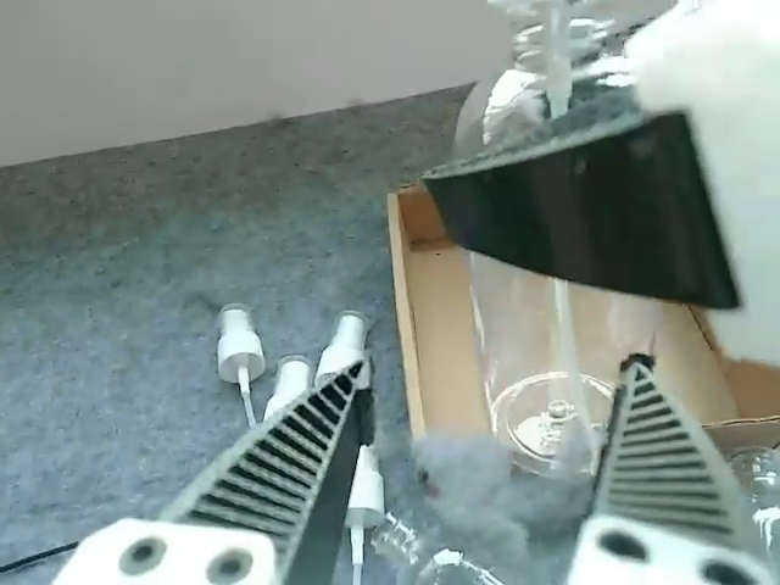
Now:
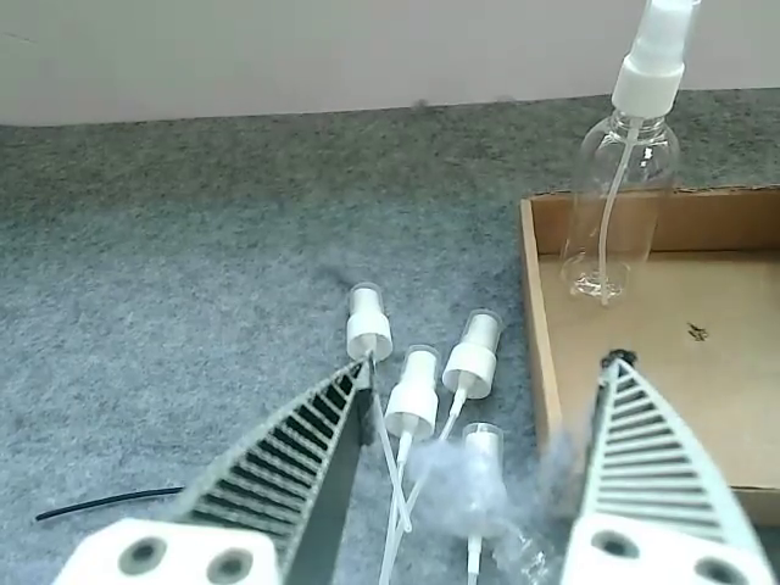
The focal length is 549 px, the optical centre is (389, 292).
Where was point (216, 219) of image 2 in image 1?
[75, 263]
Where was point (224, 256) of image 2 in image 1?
[88, 299]
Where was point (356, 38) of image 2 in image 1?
[196, 60]
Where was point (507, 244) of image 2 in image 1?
[370, 243]
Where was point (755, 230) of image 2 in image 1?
hidden
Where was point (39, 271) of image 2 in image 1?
out of view
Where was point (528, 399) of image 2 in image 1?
[399, 387]
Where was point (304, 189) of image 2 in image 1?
[165, 218]
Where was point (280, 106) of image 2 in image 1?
[132, 136]
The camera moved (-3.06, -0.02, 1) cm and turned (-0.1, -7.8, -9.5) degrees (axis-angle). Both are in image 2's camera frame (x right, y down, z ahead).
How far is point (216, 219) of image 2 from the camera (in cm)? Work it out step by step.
Match in image 1: (75, 263)
Lens distortion: small
Corrected for the turn = (75, 263) rotated by (0.1, 7.8, 9.5) degrees = (176, 222)
Shift in x = 176 - 216 = -40 px
Pixels from centre = 176 - 389 = -213 px
Depth = (focal length * move right - pixels from centre * move ahead) / shift = (549 * (-3.06) - (-213) * 1) / (-40) = (-1679.94 - (-213)) / (-40) = -1466.94 / (-40) = 36.7 cm
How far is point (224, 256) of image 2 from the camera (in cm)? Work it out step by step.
Match in image 1: (88, 299)
Lens distortion: small
Corrected for the turn = (88, 299) rotated by (0.1, 7.8, 9.5) degrees = (181, 257)
Shift in x = 181 - 224 = -43 px
Pixels from centre = 181 - 389 = -208 px
Depth = (focal length * move right - pixels from centre * move ahead) / shift = (549 * (-3.06) - (-208) * 1) / (-43) = (-1679.94 - (-208)) / (-43) = -1471.94 / (-43) = 34.2 cm
